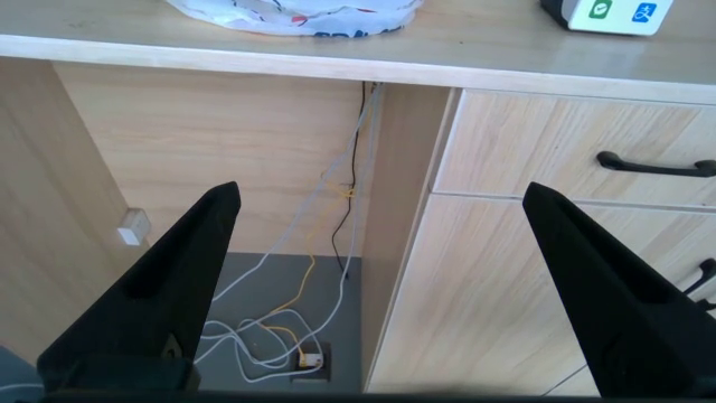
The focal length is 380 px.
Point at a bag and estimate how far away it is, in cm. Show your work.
Location: (349, 18)
Endpoints: (196, 18), (412, 18)
Apparent size = 412 − 196 = 216 px
Real size ≈ 20.1 cm
Distance from the camera = focal length × real size ÷ apparent size = 380 × 20.1 ÷ 216 = 35.4 cm
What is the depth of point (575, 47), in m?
0.366
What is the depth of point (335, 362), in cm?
107.9
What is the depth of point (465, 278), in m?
0.551
